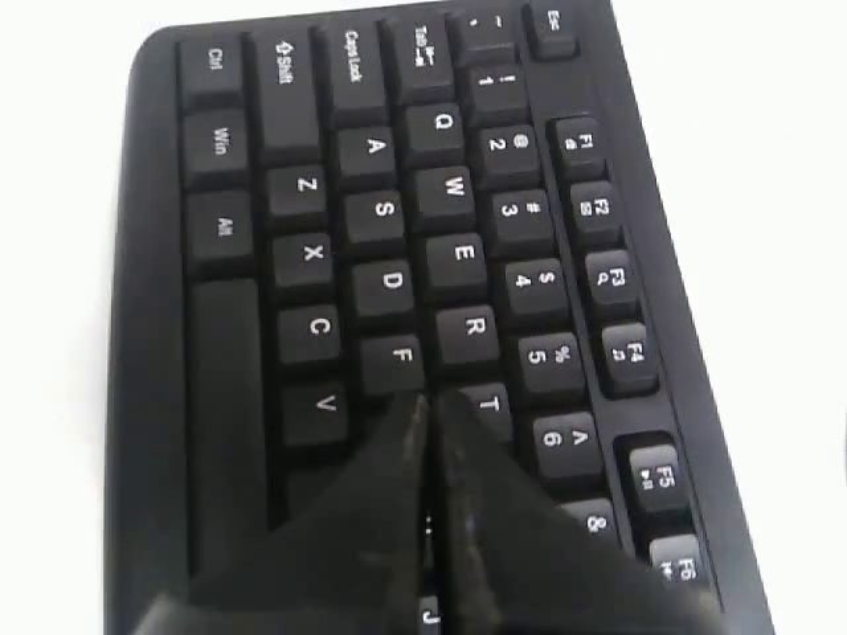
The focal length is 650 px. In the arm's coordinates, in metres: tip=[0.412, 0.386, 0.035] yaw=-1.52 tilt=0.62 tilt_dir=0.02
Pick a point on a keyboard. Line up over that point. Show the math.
Keyboard: pixel (384, 201)
Where the gripper would land: (423, 471)
Gap right in the image: about -0.012 m
Gap up in the image: about 0.067 m
Image right, in the arm's axes = (cos(yaw), sin(yaw)) = (cos(-1.52), sin(-1.52)) = (0.051, -0.999)
Image up, in the arm's axes = (-sin(yaw), cos(yaw)) = (0.999, 0.051)
Move = gap right * image right + gap up * image up = -0.012 * (0.051, -0.999) + 0.067 * (0.999, 0.051) = (0.066, 0.015) m
Goal = tip + move = (0.412, 0.386) + (0.066, 0.015) = (0.478, 0.401) m
Length of the move = sqrt(0.066^2 + 0.015^2) = 0.068 m
Lined up to begin with (within 0.02 m)? 0.068 >= 0.02, so no
